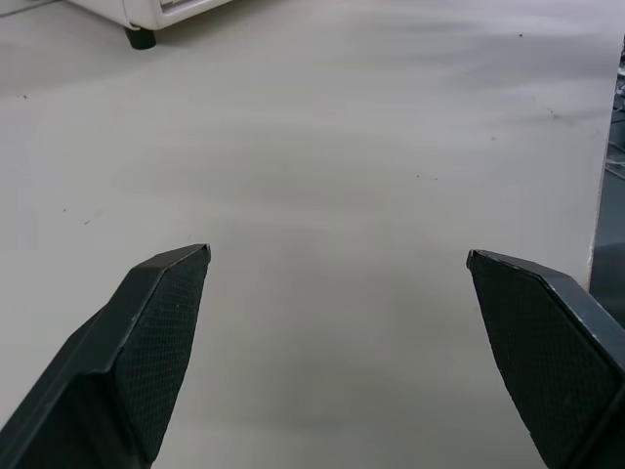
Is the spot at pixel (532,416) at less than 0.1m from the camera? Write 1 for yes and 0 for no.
1

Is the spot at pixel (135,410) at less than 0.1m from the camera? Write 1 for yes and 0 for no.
1

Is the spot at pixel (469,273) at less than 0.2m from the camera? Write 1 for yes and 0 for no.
1

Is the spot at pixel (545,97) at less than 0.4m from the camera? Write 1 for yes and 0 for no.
1

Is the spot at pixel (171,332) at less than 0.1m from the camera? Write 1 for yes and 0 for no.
1

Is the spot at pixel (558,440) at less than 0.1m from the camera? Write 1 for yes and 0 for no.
1

